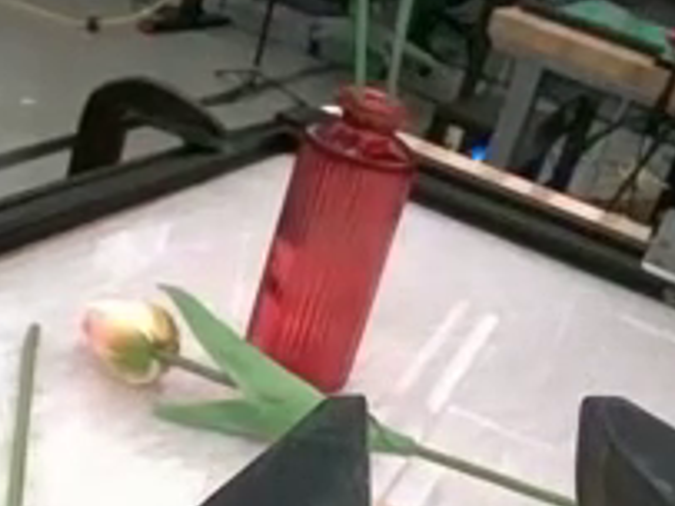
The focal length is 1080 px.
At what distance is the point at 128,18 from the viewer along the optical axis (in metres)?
4.540

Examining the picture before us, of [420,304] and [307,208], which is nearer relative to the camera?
[307,208]

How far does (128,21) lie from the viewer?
4.505 metres

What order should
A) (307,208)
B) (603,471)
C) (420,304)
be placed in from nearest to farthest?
(603,471), (307,208), (420,304)

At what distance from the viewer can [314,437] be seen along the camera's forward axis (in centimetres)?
9.4

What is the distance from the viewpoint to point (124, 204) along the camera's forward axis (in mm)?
634

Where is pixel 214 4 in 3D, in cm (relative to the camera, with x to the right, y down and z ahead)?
(-54.3, -110.0, 482.5)

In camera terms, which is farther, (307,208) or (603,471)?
(307,208)

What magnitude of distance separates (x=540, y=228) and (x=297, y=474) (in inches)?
28.22

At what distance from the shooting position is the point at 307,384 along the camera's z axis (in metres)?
0.452

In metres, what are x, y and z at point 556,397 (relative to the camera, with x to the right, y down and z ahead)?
(0.115, 0.076, 0.558)

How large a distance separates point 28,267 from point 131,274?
0.053 m

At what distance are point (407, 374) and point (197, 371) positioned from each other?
11.6cm

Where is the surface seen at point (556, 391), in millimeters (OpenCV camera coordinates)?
(117, 73, 567)

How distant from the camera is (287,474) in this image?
8.5 cm

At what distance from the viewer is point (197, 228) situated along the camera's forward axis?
2.096 feet

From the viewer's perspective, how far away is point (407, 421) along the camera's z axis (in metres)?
0.493

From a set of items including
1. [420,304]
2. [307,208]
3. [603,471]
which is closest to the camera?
[603,471]

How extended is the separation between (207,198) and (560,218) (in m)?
0.279

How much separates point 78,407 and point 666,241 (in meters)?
0.482

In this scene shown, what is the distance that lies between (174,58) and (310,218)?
393.4 centimetres

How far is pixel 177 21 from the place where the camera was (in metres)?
4.706
